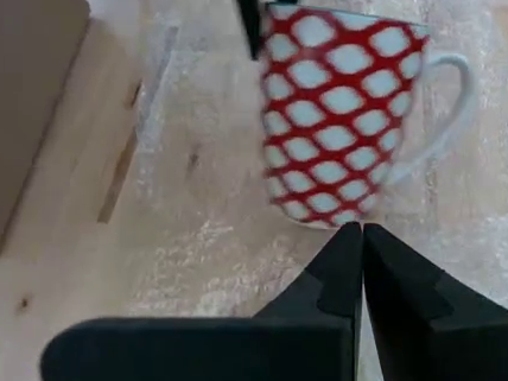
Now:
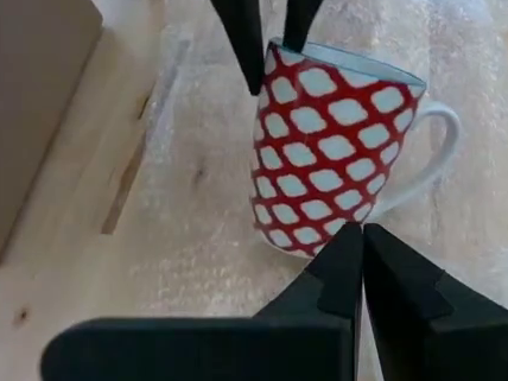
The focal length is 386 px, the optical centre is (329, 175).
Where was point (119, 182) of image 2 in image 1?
[112, 172]
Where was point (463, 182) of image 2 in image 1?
[455, 158]
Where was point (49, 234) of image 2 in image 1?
[45, 226]
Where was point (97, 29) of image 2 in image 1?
[85, 20]
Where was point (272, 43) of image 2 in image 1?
moved
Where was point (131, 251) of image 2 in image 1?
[126, 239]
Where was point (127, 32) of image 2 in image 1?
[115, 23]
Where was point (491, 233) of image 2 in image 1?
[485, 208]
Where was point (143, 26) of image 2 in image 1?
[130, 17]
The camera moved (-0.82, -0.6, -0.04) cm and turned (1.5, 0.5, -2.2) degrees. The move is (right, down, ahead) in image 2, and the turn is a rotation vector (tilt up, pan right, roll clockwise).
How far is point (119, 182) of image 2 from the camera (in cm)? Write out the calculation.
Match in image 1: (112, 172)
Lens distortion: small
Without the rotation = (112, 172) rotated by (-1.5, -0.5, 2.2) degrees = (108, 174)
Shift in x = 108 - 119 = -11 px
Pixels from centre = 108 - 329 = -221 px
Depth = (focal length · move right - pixels from centre · move ahead) / shift = (386 · (-0.82) - (-221) · (-0.04)) / (-11) = (-316.52 - 8.84) / (-11) = -325.36 / (-11) = 29.6 cm
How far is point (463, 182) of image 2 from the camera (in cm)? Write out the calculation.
Match in image 1: (455, 158)
Lens distortion: small
Without the rotation = (455, 158) rotated by (-1.5, -0.5, 2.2) degrees = (452, 173)
Shift in x = 452 - 463 = -11 px
Pixels from centre = 452 - 329 = 123 px
Depth = (focal length · move right - pixels from centre · move ahead) / shift = (386 · (-0.82) - 123 · (-0.04)) / (-11) = (-316.52 - (-4.92)) / (-11) = -311.6 / (-11) = 28.3 cm
